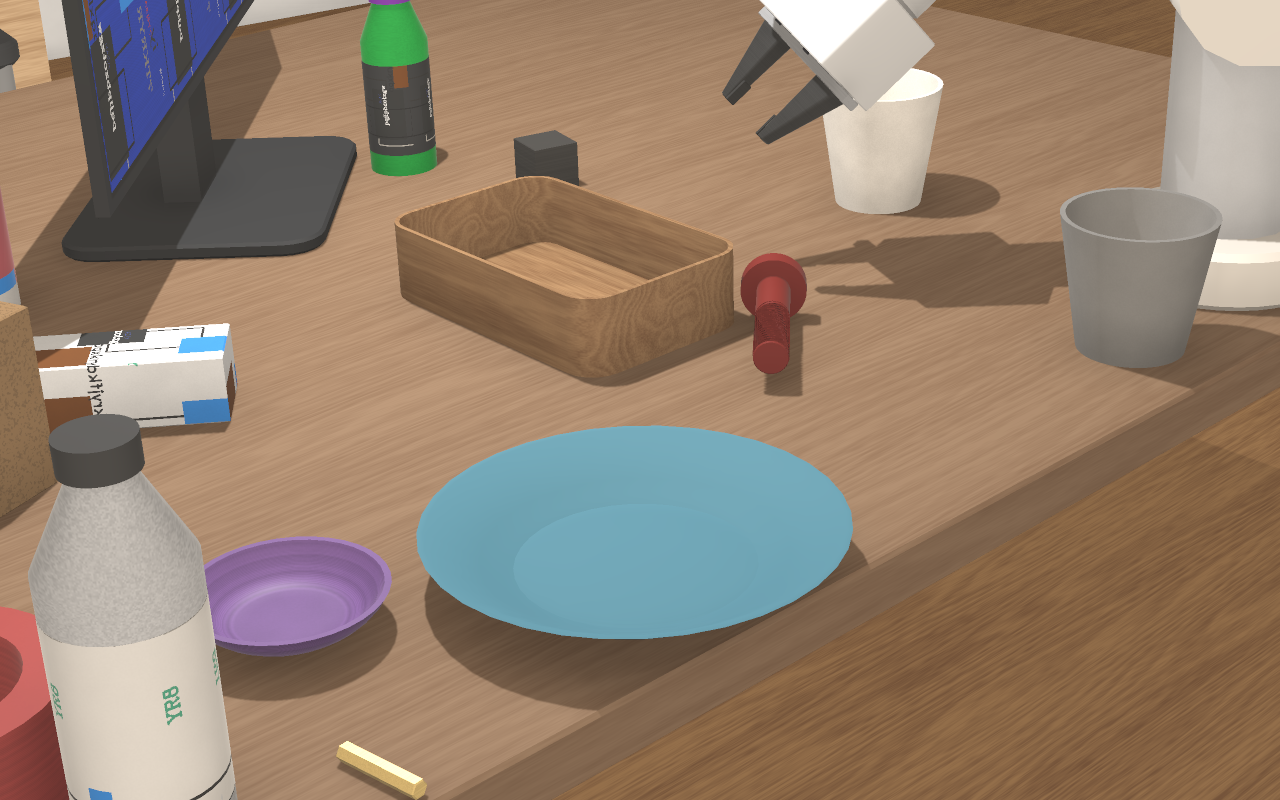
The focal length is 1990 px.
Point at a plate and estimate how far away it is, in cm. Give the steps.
Location: (634, 532)
Opposite edges: (416, 533), (852, 533)
Apparent size = 852 - 416 = 436 px
True size ≈ 19.3 cm
Distance from the camera = focal length * true size / apparent size = 1990 * 19.3 / 436 = 88.1 cm
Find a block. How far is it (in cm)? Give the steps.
Location: (547, 156)
Opposite edges: (515, 158), (577, 158)
Apparent size = 577 - 515 = 62 px
True size ≈ 4.3 cm
Distance from the camera = focal length * true size / apparent size = 1990 * 4.3 / 62 = 138.0 cm
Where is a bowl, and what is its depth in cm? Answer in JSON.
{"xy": [293, 594], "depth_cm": 88.0}
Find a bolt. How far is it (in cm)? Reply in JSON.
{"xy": [773, 306], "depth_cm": 109.6}
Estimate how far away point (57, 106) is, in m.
1.580
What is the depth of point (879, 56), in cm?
113.3
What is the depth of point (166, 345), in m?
1.050
